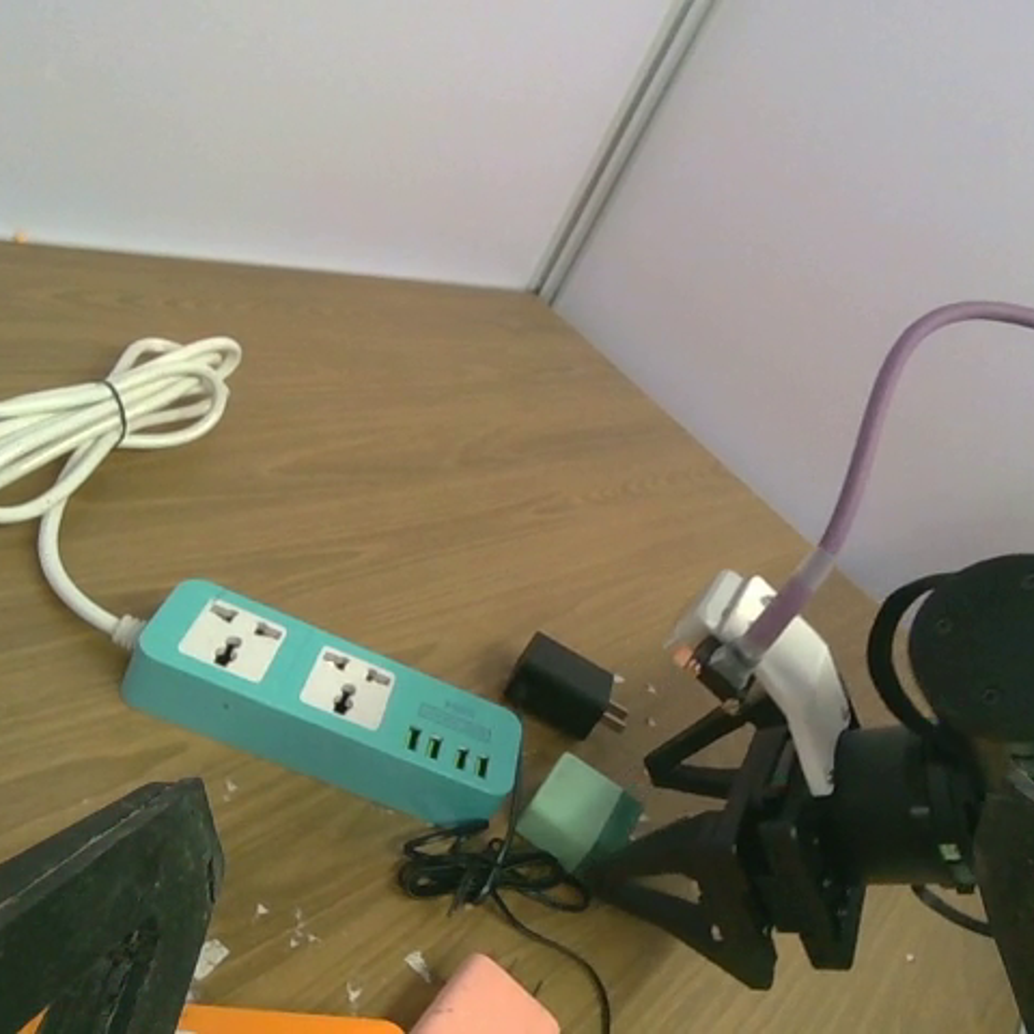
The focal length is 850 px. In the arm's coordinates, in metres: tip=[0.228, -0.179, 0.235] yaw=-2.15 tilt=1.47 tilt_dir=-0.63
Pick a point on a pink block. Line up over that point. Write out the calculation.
Pink block: at (479, 1002)
Where the gripper would land: below the picture
Error right in the picture ~ 0.065 m
Error up in the picture ~ 0.090 m
Picture right, in the arm's axes = (cos(yaw), sin(yaw)) = (cos(-2.15), sin(-2.15)) = (-0.547, -0.837)
Picture up, in the arm's axes = (-sin(yaw), cos(yaw)) = (0.837, -0.547)
Move = error right * picture right + error up * picture up = 0.065 * (-0.547, -0.837) + 0.090 * (0.837, -0.547) = (0.040, -0.104) m
New position = tip + move = (0.228, -0.179) + (0.040, -0.104) = (0.268, -0.283) m
Distance to move = sqrt(0.040**2 + (-0.104)**2) = 0.111 m
Lined up before the move (within 0.02 m)? 0.111 >= 0.02, so no
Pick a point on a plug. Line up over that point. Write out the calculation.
Plug: at (556, 683)
Where the gripper would land: below the picture
Error right in the picture ~ 0.086 m
Error up in the picture ~ 0.252 m
Picture right, in the arm's axes = (cos(yaw), sin(yaw)) = (cos(-2.15), sin(-2.15)) = (-0.547, -0.837)
Picture up, in the arm's axes = (-sin(yaw), cos(yaw)) = (0.837, -0.547)
Move = error right * picture right + error up * picture up = 0.086 * (-0.547, -0.837) + 0.252 * (0.837, -0.547) = (0.164, -0.210) m
New position = tip + move = (0.228, -0.179) + (0.164, -0.210) = (0.392, -0.389) m
Distance to move = sqrt(0.164**2 + (-0.210)**2) = 0.266 m
Lined up before the move (within 0.02 m)? 0.266 >= 0.02, so no
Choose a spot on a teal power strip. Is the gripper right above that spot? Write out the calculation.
Teal power strip: at (231, 668)
Where the gripper would land: below the picture
Error right in the picture ~ -0.054 m
Error up in the picture ~ 0.185 m
Picture right, in the arm's axes = (cos(yaw), sin(yaw)) = (cos(-2.15), sin(-2.15)) = (-0.547, -0.837)
Picture up, in the arm's axes = (-sin(yaw), cos(yaw)) = (0.837, -0.547)
Move = error right * picture right + error up * picture up = -0.054 * (-0.547, -0.837) + 0.185 * (0.837, -0.547) = (0.184, -0.056) m
New position = tip + move = (0.228, -0.179) + (0.184, -0.056) = (0.412, -0.235) m
Distance to move = sqrt(0.184**2 + (-0.056)**2) = 0.192 m
Lined up (within 0.02 m)? 0.192 >= 0.02, so no
